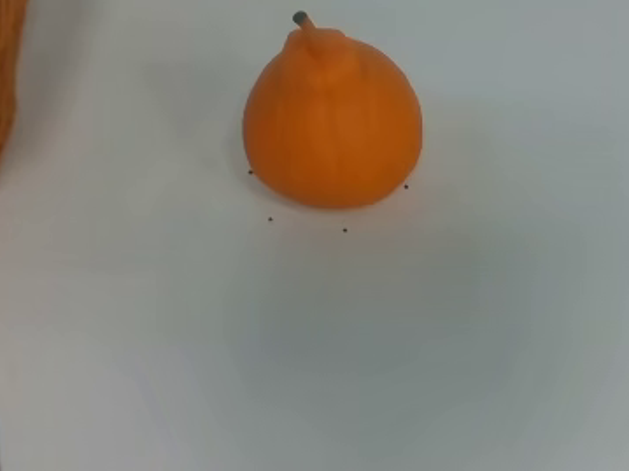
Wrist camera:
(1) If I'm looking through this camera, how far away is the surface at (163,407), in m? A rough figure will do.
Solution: 0.44 meters
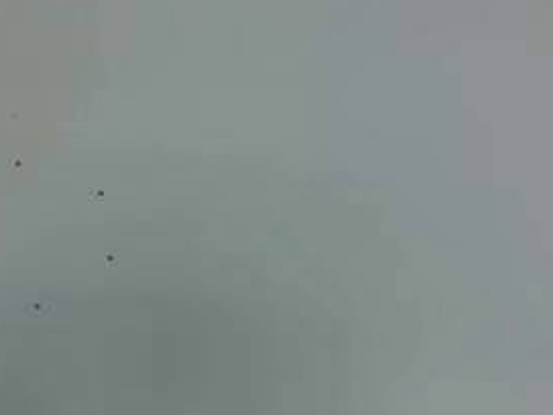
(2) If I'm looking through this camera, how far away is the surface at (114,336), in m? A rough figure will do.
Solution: 0.48 meters
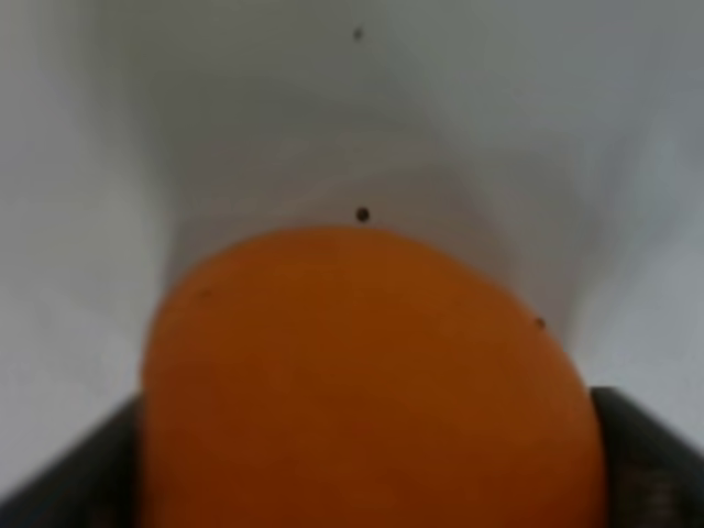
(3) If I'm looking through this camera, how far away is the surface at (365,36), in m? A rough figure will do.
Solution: 0.12 meters
